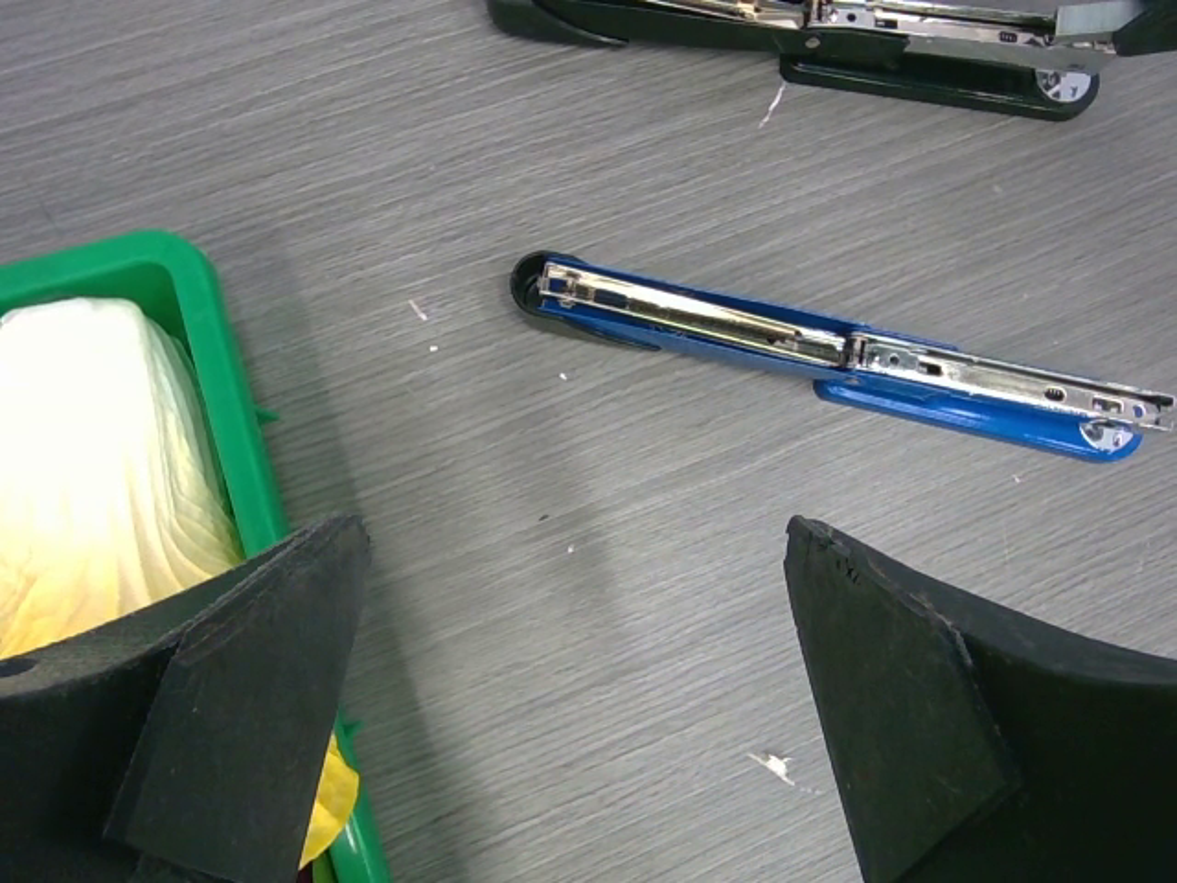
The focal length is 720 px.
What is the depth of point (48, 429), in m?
0.22
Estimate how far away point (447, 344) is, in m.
0.30
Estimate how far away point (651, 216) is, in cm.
31.8
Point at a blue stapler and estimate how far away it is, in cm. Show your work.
Pixel: (859, 366)
Edges: (830, 399), (849, 320)
Span in pixels = √((849 - 830)² + (399 - 320)²) = 81 px
True span ≈ 3.5 cm
Depth = focal length × true span / span in pixels = 720 × 3.5 / 81 = 31.1 cm
